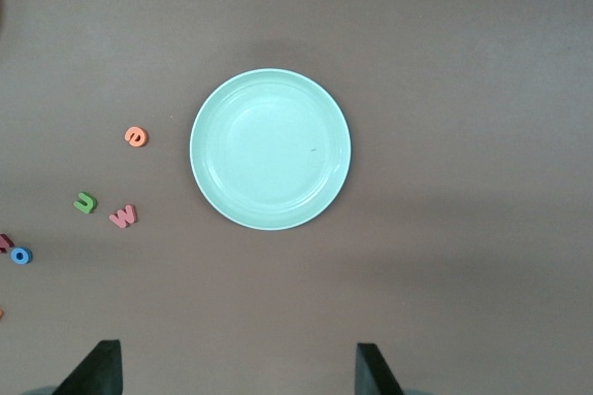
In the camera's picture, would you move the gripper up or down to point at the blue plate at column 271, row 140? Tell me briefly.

That's a move up.

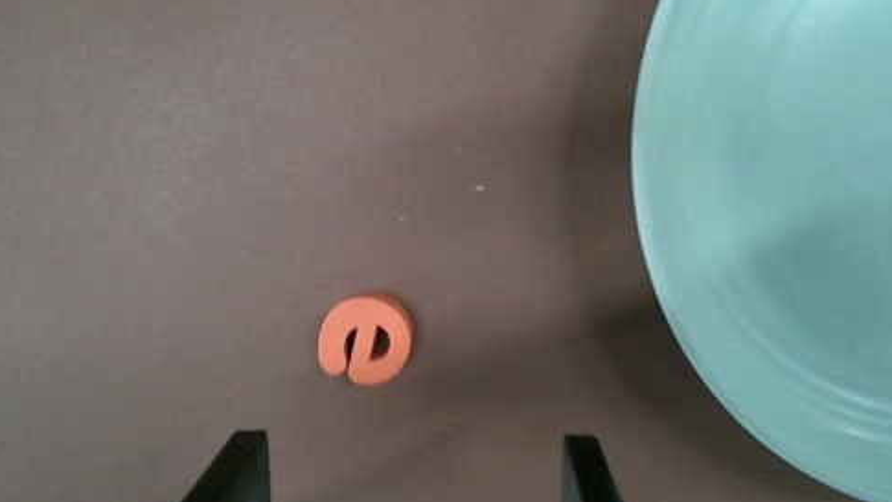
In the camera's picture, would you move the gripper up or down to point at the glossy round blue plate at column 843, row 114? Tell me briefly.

That's a move up.

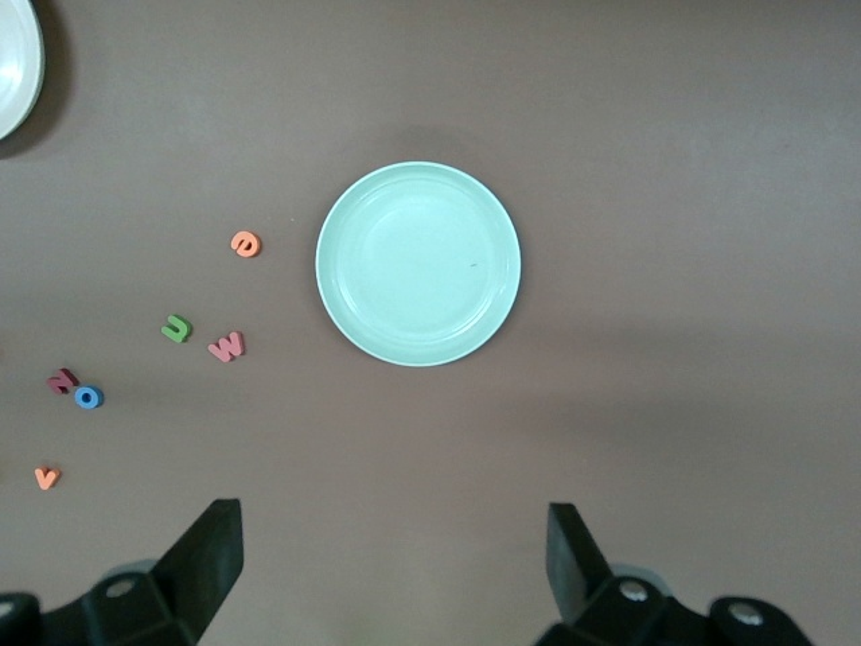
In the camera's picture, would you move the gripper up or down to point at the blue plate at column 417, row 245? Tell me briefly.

That's a move up.

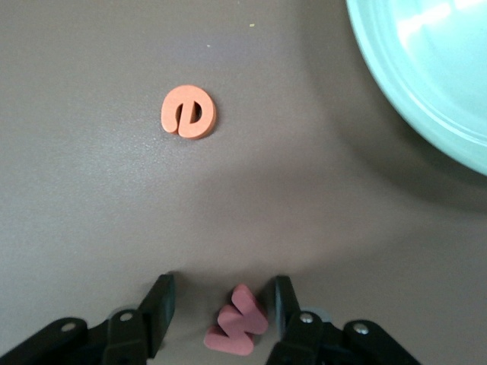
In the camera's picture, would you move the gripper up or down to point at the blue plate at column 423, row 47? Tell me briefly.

That's a move up.

